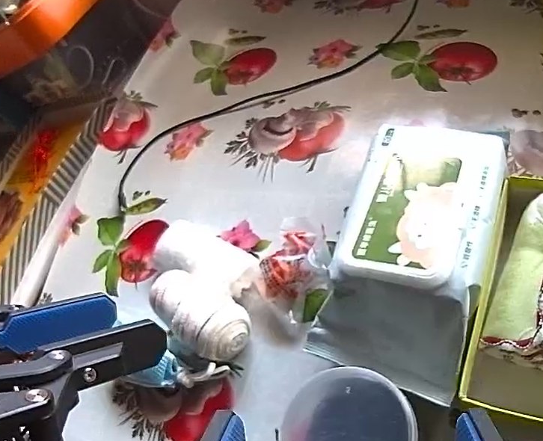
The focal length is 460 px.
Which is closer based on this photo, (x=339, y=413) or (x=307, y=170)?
(x=339, y=413)

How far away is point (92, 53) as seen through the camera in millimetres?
648

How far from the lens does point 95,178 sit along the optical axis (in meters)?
0.507

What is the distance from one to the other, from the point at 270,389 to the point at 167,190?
0.243 metres

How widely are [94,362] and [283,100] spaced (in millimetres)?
370

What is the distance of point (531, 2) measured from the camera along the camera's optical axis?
41.8 centimetres

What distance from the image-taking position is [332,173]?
0.379m

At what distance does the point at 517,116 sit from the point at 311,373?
0.868 ft

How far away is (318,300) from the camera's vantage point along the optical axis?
318 mm

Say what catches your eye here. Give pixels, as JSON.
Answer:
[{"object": "clear plastic cup", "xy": [348, 436]}]

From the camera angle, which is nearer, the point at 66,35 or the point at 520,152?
the point at 520,152

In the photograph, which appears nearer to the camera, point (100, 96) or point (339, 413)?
point (339, 413)

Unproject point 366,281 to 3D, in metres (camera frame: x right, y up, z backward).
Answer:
(0.051, -0.033, -0.243)

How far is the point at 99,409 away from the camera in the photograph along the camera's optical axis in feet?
1.158

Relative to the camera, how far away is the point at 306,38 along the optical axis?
524mm

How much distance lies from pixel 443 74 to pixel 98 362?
38.5cm

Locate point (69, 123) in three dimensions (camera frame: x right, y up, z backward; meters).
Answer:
(-0.321, 0.162, -0.673)

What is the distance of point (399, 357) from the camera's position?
0.240 metres
